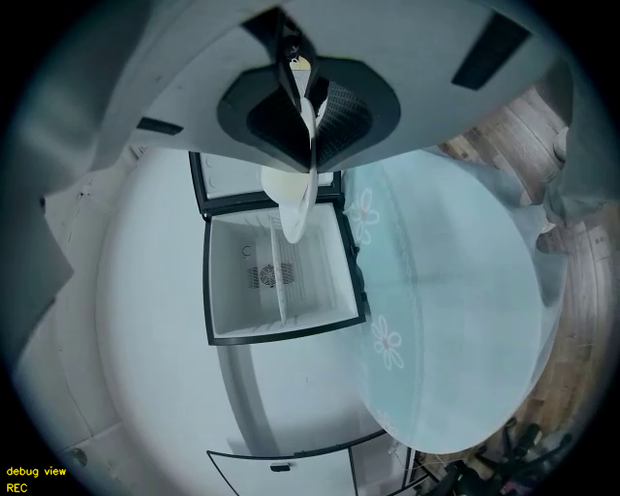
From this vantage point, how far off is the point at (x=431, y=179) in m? It's about 0.165 metres away.
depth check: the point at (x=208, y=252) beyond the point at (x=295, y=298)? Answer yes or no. no
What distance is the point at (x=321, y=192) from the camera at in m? Around 0.441 metres.
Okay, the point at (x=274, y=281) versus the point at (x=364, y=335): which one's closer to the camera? The point at (x=364, y=335) is closer.
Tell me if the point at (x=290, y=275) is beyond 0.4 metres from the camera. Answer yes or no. yes
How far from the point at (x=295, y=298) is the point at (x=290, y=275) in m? They're about 0.099 metres apart.
